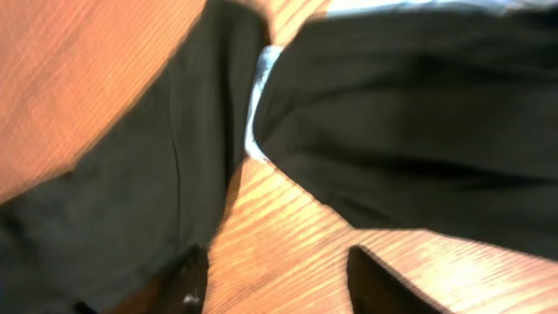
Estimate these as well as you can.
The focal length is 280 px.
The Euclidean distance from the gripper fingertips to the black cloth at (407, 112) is 14.2 centimeters.
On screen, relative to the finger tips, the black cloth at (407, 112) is higher.
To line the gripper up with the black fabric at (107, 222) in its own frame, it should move 17.8 centimeters to the left and 11.4 centimeters down.
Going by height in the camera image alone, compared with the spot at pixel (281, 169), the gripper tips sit lower.
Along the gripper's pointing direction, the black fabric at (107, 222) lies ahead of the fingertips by 16.5 centimeters.
